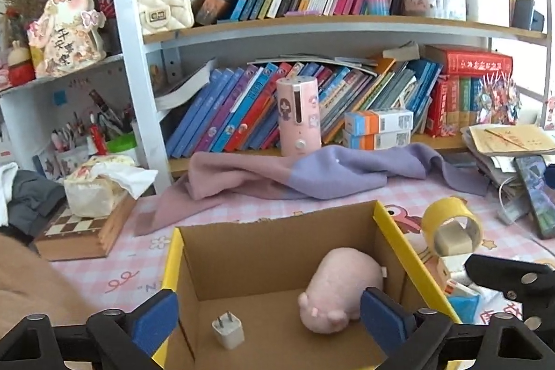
estimated width of the white charger plug near column 228, row 330 - 33 mm
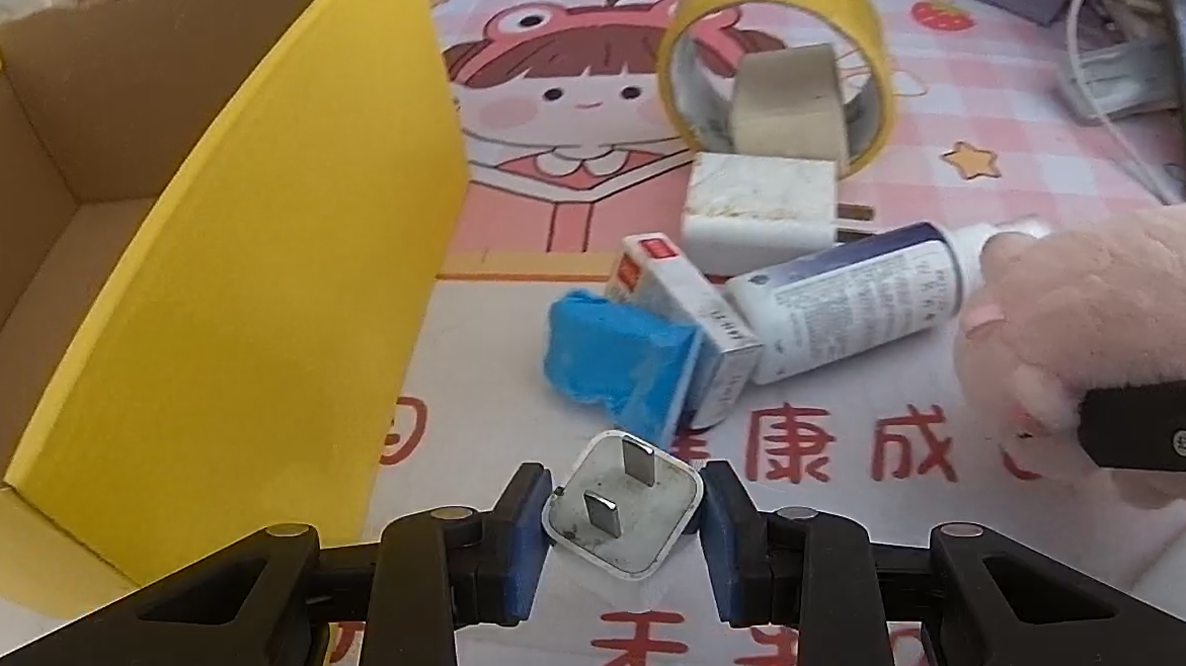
estimated width of the small plug adapter near column 626, row 503 - 23 mm
